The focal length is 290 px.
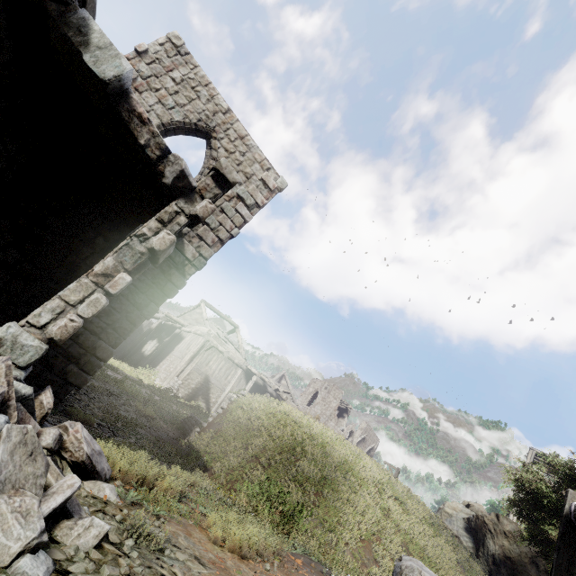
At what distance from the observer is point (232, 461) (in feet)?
27.4

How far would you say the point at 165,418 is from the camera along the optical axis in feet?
46.4

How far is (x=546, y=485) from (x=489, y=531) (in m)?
10.1

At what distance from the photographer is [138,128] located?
4152mm

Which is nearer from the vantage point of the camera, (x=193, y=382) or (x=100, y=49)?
(x=100, y=49)

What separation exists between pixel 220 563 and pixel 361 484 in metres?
6.19

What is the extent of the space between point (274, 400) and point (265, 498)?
569 cm

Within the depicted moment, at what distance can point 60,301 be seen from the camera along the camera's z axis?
12.7 ft

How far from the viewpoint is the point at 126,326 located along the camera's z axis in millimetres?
8375

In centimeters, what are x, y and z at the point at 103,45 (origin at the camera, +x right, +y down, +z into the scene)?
(-226, -298, 354)

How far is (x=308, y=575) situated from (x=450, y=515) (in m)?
26.2

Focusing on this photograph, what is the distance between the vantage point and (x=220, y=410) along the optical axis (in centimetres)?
1328

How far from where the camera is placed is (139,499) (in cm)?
344

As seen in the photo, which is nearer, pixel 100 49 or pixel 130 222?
pixel 100 49

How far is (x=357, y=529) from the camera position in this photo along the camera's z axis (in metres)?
6.32

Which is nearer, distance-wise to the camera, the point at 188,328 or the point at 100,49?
the point at 100,49

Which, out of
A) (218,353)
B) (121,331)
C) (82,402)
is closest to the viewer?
(121,331)

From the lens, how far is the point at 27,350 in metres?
3.46

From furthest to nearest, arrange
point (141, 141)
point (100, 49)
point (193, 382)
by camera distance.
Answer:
point (193, 382)
point (141, 141)
point (100, 49)

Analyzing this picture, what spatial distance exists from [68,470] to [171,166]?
13.7ft

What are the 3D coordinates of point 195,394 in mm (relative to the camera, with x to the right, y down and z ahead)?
(-7492, 8662, 23391)

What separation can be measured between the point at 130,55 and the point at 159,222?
7.78m

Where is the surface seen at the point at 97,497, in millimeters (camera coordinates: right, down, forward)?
(-2085, 2292, 3154)
